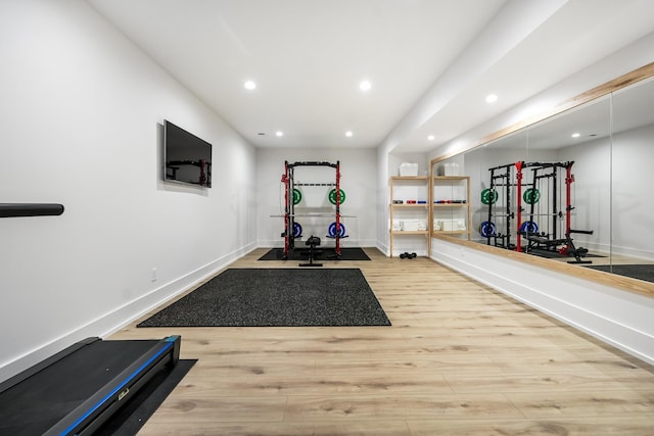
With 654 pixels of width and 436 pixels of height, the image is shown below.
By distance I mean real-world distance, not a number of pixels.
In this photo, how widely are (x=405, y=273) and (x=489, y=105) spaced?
2.64m

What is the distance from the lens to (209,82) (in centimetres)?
308

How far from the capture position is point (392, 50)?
247 cm

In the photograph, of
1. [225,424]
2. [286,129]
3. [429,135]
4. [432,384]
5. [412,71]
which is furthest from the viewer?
[286,129]

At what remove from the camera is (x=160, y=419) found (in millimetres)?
1226

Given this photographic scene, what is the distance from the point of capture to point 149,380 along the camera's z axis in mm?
1478

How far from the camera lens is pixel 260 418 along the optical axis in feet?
4.07

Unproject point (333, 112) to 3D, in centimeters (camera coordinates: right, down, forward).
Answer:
(11, -181, 408)

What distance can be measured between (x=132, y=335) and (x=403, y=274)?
11.4 feet

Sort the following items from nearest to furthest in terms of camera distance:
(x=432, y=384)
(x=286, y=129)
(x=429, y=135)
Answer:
(x=432, y=384)
(x=429, y=135)
(x=286, y=129)

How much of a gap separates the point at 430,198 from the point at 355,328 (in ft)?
12.8

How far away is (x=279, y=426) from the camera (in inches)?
46.9

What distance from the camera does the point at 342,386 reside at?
145 centimetres

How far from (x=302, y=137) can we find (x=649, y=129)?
16.1 ft

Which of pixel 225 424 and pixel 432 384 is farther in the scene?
pixel 432 384

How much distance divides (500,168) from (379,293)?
2.40 metres

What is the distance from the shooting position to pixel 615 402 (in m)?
1.32

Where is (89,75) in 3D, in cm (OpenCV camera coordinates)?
(-191, -115, 191)

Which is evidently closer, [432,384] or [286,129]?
[432,384]

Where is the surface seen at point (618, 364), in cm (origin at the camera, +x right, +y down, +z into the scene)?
(202, 101, 165)

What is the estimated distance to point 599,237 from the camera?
2.11 m

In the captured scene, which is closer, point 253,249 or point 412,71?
point 412,71

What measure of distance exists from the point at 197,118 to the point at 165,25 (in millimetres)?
1422
